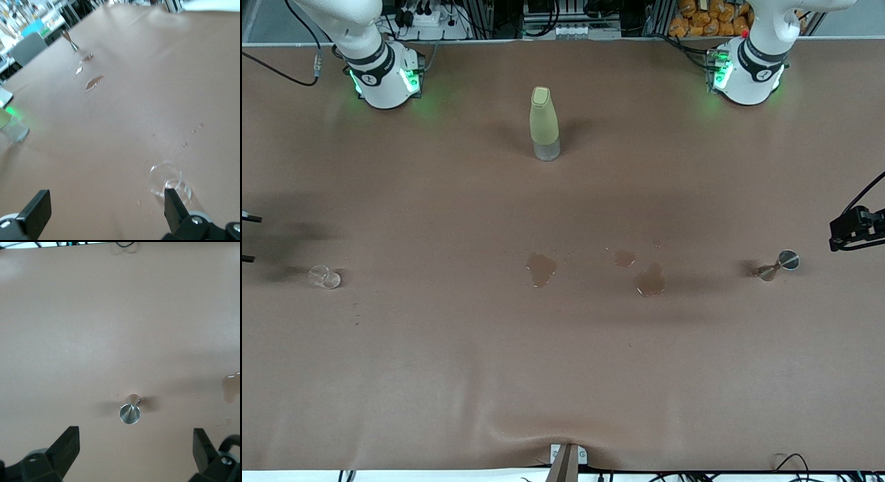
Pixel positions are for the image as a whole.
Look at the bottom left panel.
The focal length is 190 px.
the jigger at (130,411) side relative to gripper (left/right)	left
